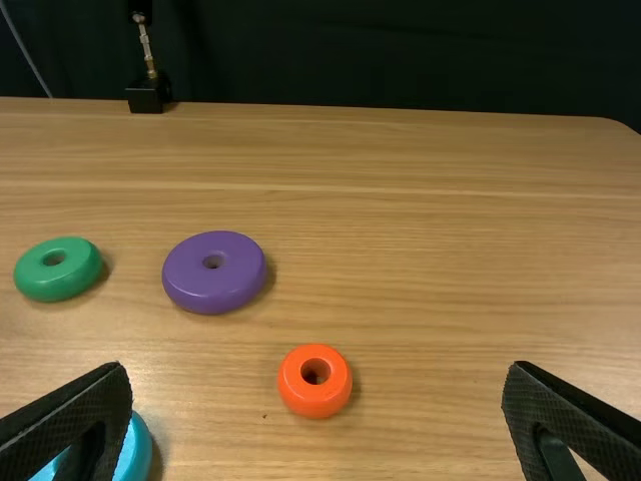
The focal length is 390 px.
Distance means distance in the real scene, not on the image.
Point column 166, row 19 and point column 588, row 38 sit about 65.3 centimeters from each other.
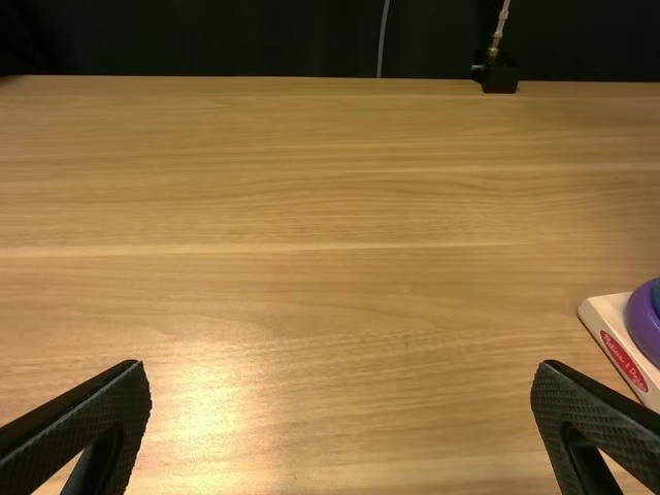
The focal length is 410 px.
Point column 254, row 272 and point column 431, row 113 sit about 32.6 centimeters from each other.
